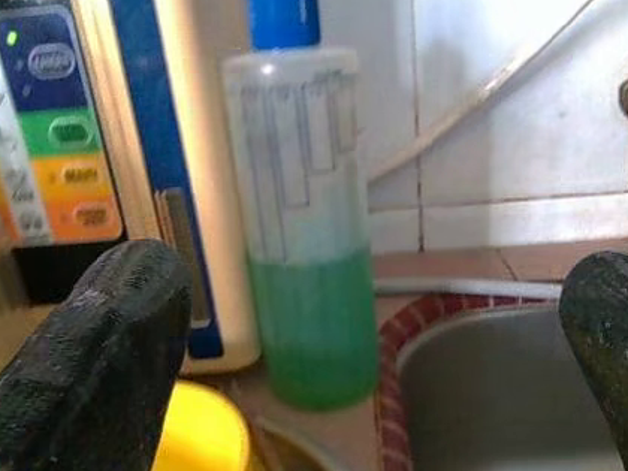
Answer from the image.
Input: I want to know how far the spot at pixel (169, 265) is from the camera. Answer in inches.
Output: 3.7in
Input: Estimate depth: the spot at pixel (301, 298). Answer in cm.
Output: 28.2cm
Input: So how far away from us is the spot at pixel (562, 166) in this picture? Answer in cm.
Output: 45.1cm
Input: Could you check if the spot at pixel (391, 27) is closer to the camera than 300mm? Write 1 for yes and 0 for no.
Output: 0
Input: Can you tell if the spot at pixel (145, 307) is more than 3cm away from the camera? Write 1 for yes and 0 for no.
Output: 1
